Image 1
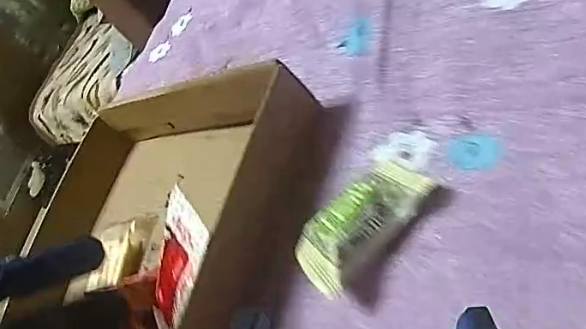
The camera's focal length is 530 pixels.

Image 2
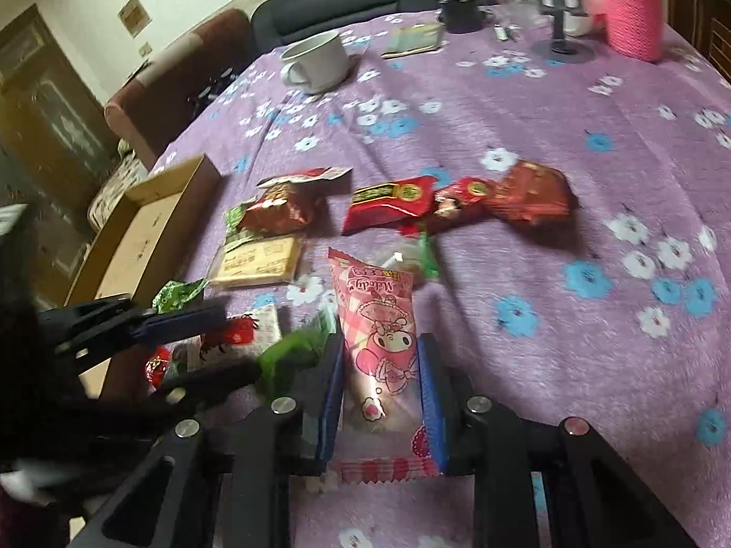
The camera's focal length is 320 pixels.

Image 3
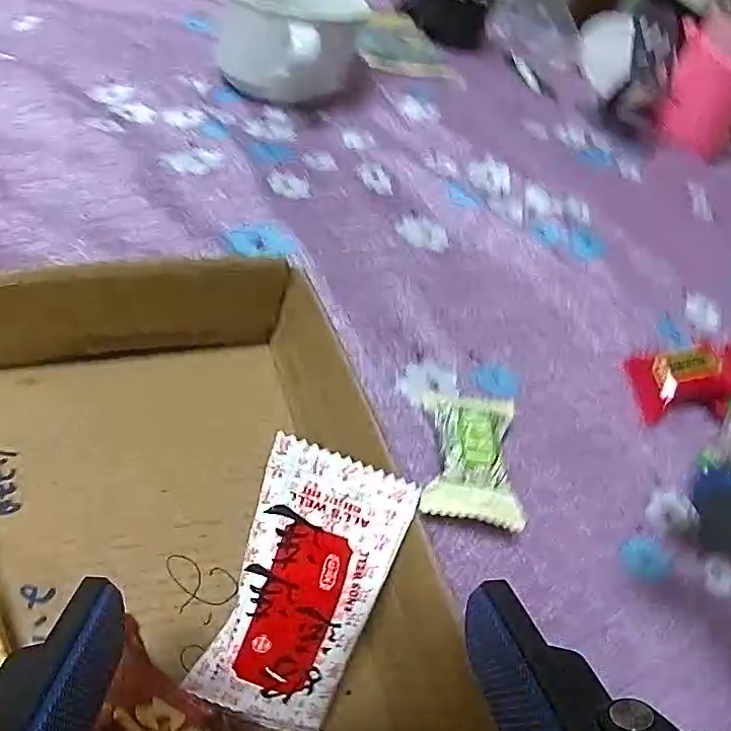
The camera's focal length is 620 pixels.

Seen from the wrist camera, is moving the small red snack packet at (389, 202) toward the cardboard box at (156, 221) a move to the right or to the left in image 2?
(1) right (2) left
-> 2
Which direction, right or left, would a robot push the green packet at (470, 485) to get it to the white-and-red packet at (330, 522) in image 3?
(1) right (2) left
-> 2
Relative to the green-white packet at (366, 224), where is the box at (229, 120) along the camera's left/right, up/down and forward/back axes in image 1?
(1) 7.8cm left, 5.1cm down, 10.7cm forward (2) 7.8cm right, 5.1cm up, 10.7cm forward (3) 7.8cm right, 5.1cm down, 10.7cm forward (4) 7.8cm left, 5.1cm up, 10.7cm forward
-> 4
